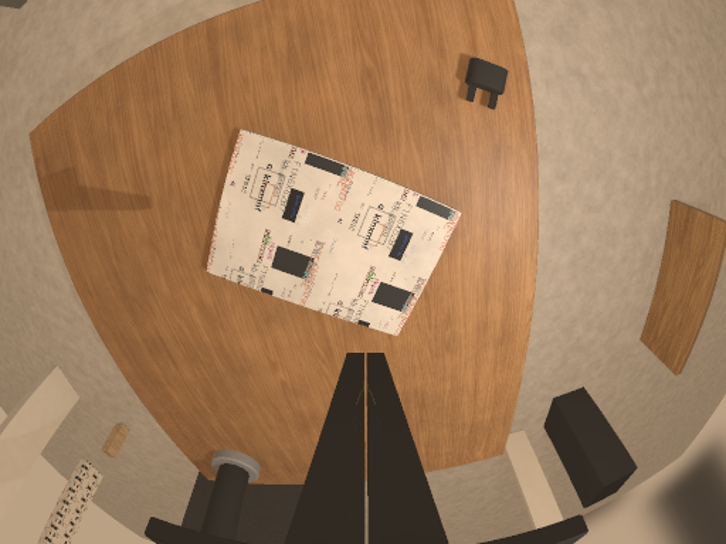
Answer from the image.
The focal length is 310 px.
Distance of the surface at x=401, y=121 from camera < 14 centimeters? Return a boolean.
False
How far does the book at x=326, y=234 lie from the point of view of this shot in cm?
28.3 centimeters
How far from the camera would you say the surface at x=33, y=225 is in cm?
84.9 centimeters
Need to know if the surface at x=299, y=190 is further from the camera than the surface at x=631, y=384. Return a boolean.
False
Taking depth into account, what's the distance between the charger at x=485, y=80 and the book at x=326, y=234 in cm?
20.1 centimeters
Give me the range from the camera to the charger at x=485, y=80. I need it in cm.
22.0 centimeters
